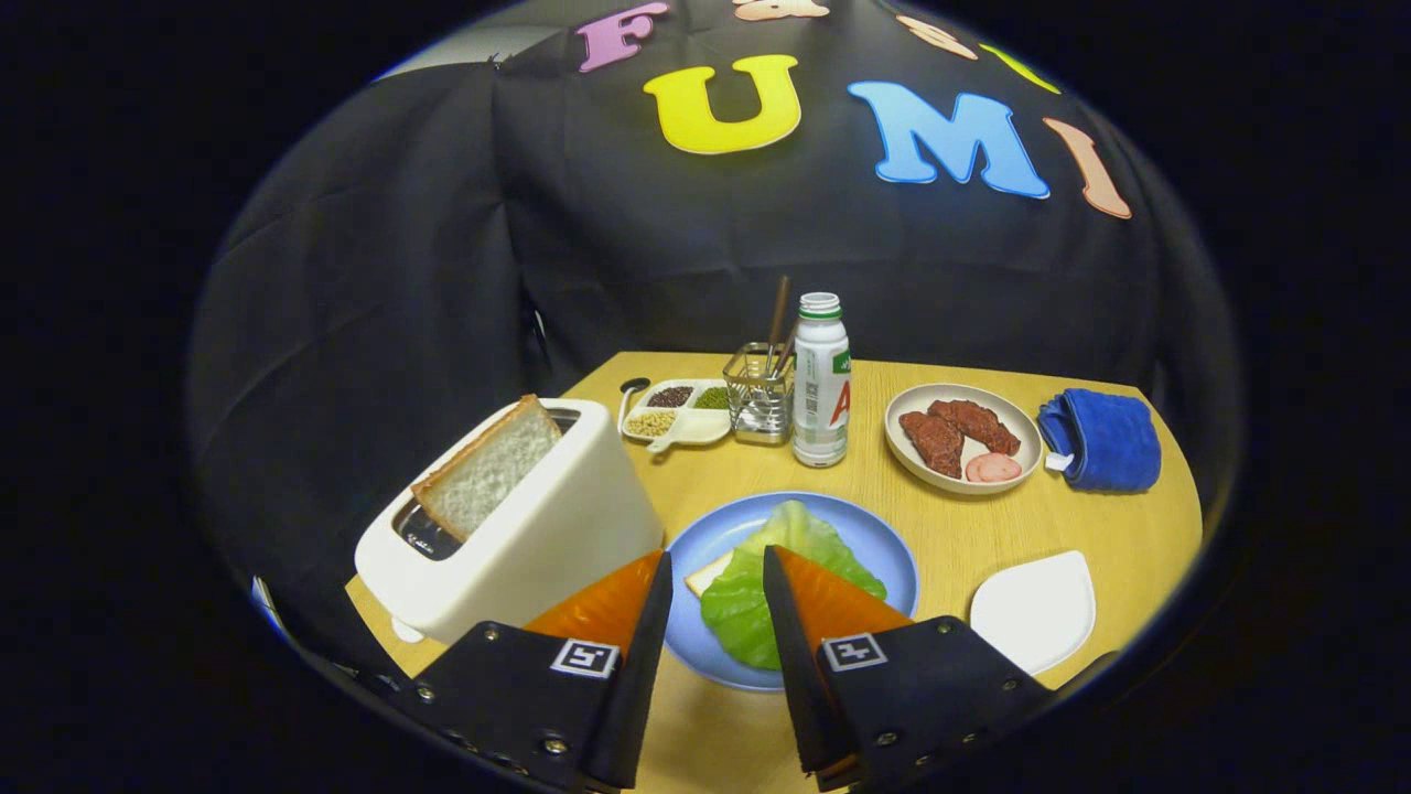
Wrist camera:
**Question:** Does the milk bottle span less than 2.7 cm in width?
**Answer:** no

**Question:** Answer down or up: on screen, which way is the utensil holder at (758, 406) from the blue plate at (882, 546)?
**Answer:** up

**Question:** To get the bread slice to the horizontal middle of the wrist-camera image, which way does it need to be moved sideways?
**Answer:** right

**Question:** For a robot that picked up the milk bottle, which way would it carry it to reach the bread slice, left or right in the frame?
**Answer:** left

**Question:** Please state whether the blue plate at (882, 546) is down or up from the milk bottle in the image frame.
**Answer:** down

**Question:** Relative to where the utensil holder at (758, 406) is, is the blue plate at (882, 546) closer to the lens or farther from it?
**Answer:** closer

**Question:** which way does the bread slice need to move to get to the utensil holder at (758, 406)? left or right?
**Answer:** right

